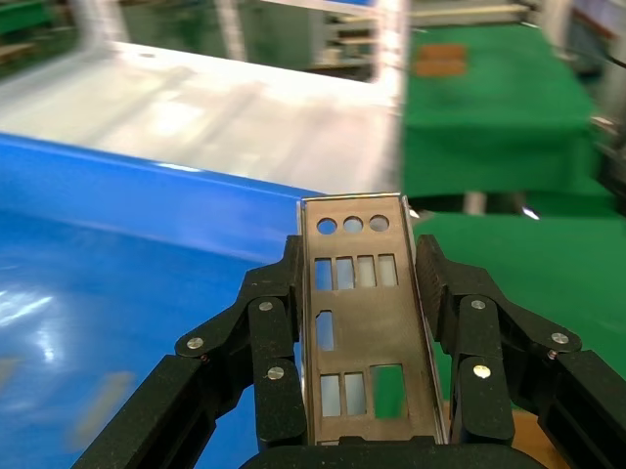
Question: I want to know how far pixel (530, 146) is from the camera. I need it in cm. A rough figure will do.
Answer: 117 cm.

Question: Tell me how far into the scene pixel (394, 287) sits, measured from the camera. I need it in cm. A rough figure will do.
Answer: 16 cm.

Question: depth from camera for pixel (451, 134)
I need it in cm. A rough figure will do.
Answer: 119 cm.

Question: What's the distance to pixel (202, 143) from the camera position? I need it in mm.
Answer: 471 mm.

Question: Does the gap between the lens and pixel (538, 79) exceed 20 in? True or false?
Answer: True.

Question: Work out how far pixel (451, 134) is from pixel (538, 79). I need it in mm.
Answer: 374 mm.

